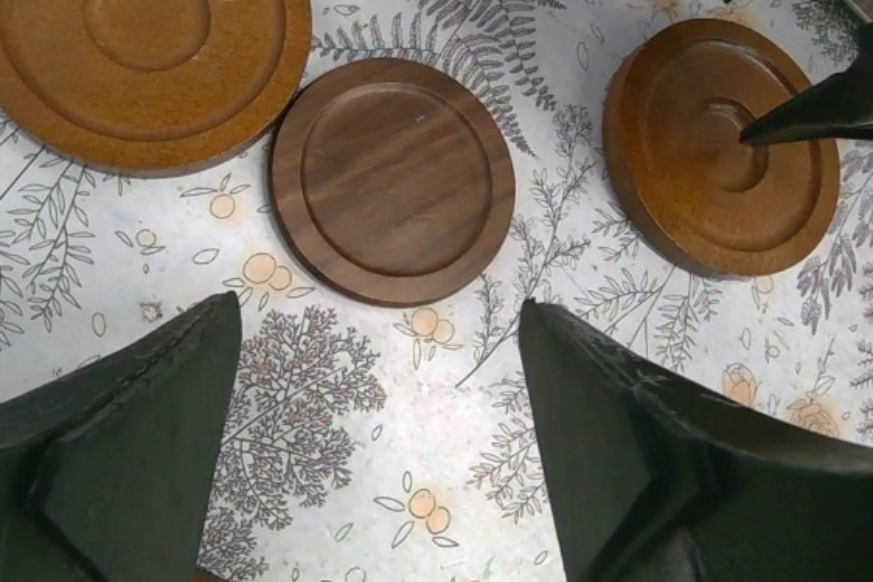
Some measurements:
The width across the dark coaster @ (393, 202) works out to 89 mm.
